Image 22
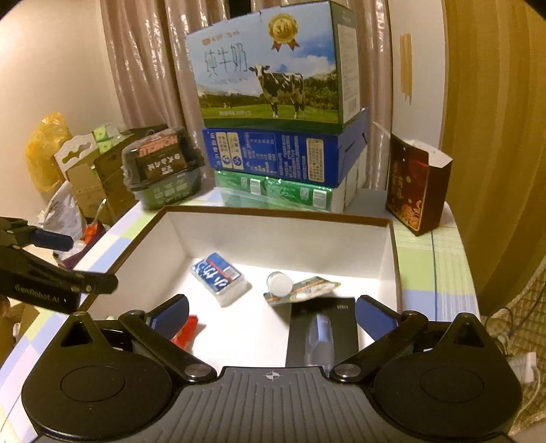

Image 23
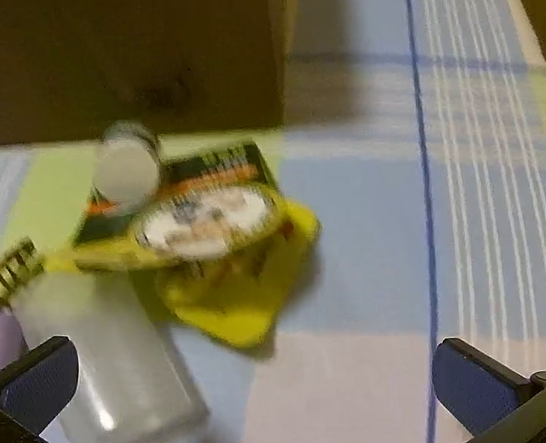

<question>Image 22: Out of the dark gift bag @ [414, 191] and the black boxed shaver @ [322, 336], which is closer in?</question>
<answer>I'd say the black boxed shaver.</answer>
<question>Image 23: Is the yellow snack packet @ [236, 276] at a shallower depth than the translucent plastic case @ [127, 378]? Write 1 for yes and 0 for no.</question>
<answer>0</answer>
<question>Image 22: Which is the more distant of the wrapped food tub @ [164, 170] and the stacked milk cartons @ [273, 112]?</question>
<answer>The wrapped food tub is further.</answer>
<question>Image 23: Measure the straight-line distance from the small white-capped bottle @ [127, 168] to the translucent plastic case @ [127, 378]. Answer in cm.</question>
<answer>Somewhere around 9.3 centimeters.</answer>
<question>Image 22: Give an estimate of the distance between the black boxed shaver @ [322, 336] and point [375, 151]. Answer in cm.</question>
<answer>Roughly 120.3 centimeters in a straight line.</answer>
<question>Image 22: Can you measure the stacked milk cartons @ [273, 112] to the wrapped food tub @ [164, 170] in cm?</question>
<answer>It comes to 28.9 centimeters.</answer>
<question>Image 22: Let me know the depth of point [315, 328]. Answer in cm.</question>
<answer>Somewhere near 26.4 centimeters.</answer>
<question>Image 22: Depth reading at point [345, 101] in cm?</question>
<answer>Its depth is about 30.0 centimeters.</answer>
